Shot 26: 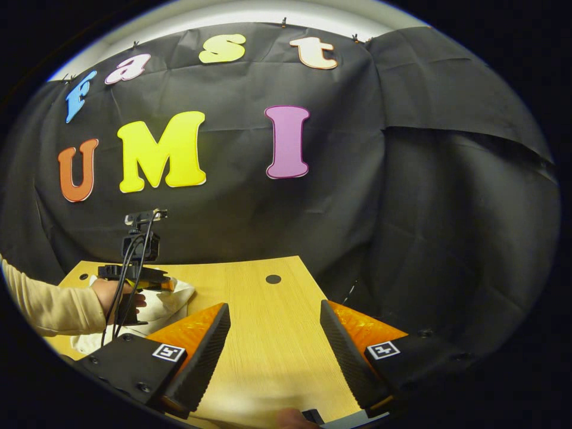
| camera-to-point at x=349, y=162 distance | 750mm |
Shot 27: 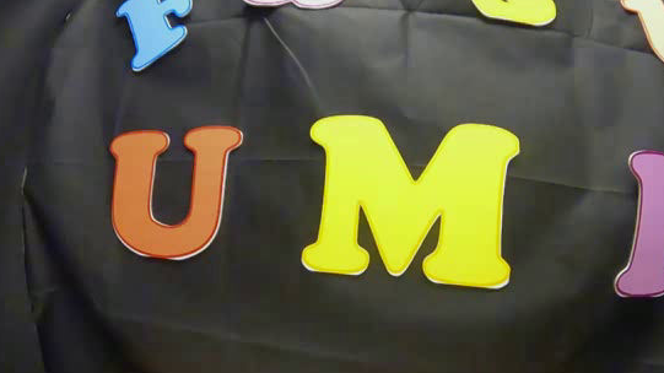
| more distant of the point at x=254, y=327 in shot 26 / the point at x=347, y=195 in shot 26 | The point at x=347, y=195 in shot 26 |
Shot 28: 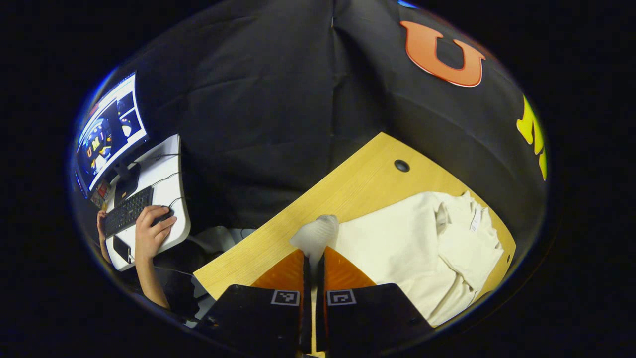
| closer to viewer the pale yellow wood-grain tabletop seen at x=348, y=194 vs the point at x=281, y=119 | The pale yellow wood-grain tabletop seen at x=348, y=194 |
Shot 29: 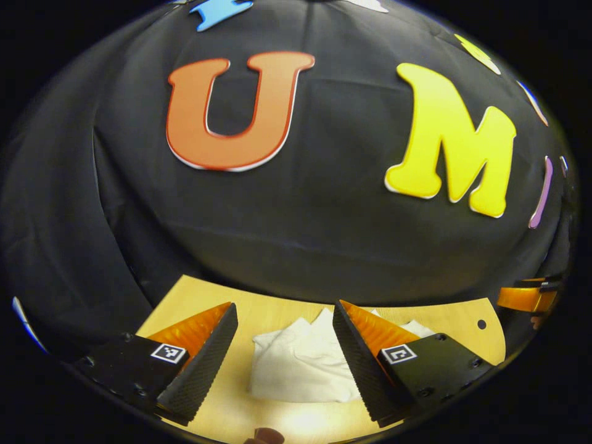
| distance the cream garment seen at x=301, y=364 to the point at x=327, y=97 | 583mm |
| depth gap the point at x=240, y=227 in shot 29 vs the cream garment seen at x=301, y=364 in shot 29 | 140mm |
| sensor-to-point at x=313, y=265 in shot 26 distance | 885mm |
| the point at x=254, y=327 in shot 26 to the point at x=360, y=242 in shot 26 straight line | 658mm |
